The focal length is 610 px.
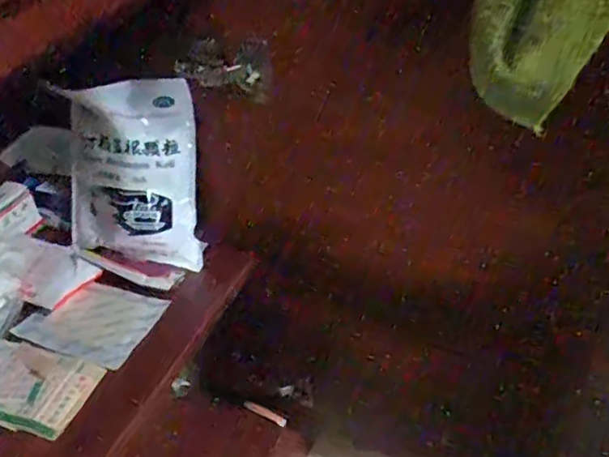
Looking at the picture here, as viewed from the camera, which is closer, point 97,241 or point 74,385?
point 74,385

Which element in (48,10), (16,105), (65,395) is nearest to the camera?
(65,395)

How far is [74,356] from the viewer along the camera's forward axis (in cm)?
59.1

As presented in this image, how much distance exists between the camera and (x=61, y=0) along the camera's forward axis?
609 millimetres

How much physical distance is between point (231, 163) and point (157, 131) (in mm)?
86

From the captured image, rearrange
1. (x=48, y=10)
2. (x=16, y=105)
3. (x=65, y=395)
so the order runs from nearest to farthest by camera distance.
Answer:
(x=65, y=395), (x=48, y=10), (x=16, y=105)

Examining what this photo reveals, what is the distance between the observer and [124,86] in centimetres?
64.4

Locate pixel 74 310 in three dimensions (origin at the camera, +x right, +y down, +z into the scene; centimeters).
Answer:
(-24.8, 8.8, 64.5)

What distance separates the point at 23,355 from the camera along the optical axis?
23.58 inches

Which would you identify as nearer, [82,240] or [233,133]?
[233,133]

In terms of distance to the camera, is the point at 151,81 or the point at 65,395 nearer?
the point at 65,395

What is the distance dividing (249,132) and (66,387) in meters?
0.307

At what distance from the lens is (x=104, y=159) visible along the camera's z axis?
678 mm

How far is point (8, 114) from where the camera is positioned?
2.347 ft

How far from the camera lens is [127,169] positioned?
26.10 inches

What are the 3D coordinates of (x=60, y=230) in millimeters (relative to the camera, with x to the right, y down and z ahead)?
(-313, 3, 768)

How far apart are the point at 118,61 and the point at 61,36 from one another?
0.230 ft

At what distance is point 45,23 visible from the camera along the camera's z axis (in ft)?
2.081

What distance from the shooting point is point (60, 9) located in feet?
2.024

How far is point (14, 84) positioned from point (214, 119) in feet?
0.826

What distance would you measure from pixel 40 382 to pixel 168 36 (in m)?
0.354

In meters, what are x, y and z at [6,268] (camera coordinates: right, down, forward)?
(-0.325, 0.044, 0.652)

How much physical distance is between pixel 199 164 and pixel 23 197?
24.2cm
